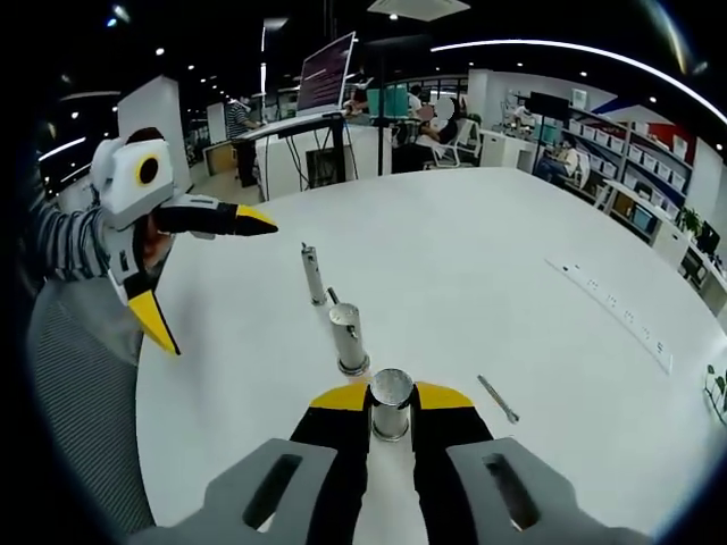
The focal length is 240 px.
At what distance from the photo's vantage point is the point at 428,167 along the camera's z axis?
222.0cm

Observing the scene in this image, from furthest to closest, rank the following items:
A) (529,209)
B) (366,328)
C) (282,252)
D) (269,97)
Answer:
1. (269,97)
2. (529,209)
3. (282,252)
4. (366,328)

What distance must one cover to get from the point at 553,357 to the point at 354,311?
7.81 inches

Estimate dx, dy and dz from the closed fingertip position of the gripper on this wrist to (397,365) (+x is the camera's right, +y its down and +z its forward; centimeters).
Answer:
(1.2, 1.0, 6.4)

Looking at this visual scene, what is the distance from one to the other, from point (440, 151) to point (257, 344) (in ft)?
8.034

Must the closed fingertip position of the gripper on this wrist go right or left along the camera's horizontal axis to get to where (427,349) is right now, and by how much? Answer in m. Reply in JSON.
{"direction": "right", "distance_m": 0.040}

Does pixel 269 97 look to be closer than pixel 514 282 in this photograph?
No

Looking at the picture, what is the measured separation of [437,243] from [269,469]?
0.327 m

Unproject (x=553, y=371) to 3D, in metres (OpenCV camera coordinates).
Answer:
(0.165, 0.088, 0.168)

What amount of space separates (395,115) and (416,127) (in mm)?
935

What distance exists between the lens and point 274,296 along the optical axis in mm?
252

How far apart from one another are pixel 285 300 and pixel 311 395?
116 mm

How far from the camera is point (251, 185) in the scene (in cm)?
303.3

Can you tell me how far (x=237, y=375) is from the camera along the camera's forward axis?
0.174 meters

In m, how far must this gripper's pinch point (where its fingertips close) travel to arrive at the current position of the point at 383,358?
0.070

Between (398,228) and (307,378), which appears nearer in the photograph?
(307,378)

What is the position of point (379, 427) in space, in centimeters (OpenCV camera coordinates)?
(0.1, 9.2, 12.7)

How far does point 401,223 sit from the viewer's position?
0.381 metres

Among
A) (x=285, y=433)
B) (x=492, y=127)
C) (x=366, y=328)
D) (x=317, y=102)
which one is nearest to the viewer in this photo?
(x=285, y=433)

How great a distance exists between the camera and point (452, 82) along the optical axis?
159.58 inches

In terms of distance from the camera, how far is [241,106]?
2.135 m

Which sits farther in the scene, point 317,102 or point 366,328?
point 317,102

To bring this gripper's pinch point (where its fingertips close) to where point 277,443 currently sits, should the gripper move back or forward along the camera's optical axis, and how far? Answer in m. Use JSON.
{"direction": "back", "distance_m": 0.072}

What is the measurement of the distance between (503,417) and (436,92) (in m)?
6.019

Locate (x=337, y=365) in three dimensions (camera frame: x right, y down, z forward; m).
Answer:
(-0.033, 0.073, 0.189)

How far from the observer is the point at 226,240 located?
0.357 meters

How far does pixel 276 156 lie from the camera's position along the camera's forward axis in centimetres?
164.0
